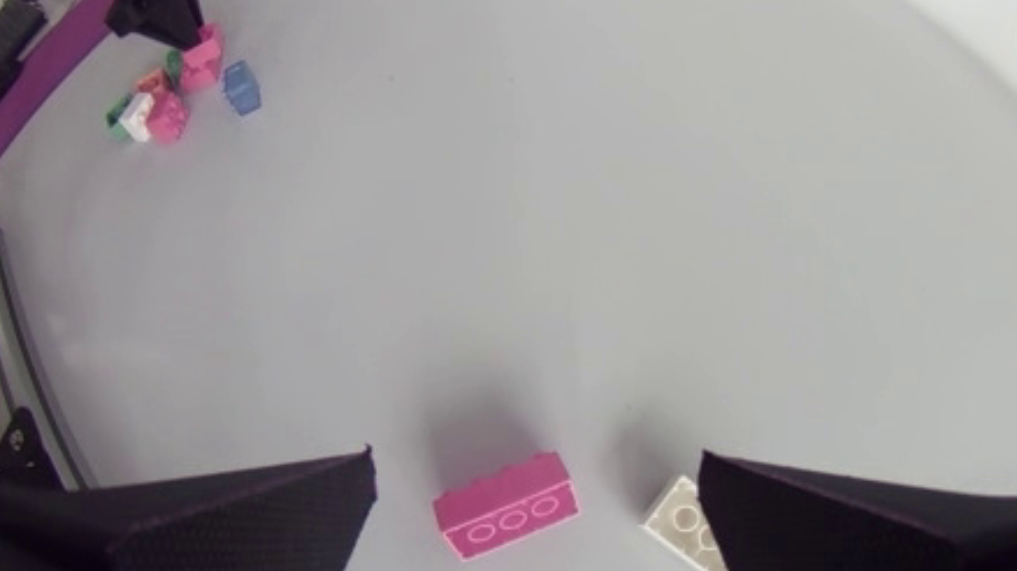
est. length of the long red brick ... 61 mm
